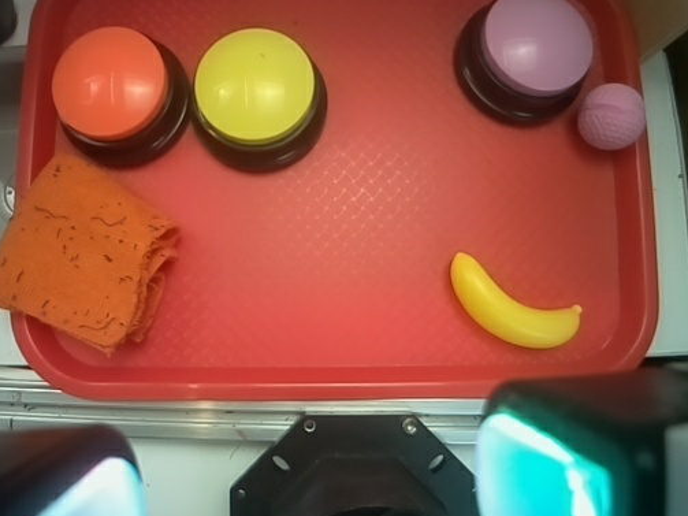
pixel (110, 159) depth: 301 millimeters
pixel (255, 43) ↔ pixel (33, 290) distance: 208 millimeters
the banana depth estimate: 304 millimeters
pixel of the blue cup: not in the image
